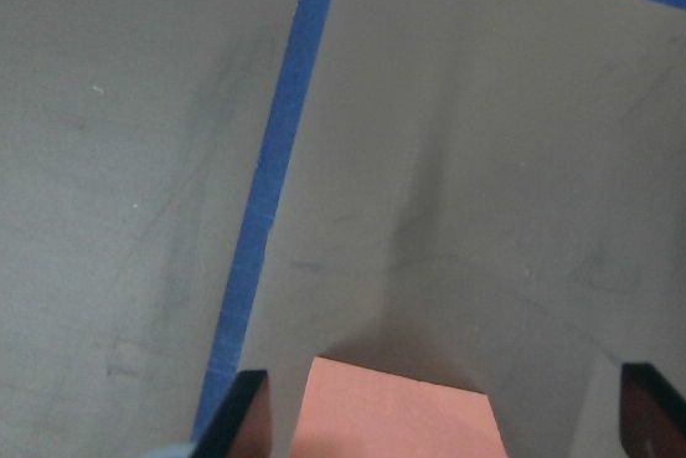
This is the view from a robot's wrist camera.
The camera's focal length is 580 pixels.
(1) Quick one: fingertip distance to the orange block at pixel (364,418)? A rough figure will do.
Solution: 26 millimeters.
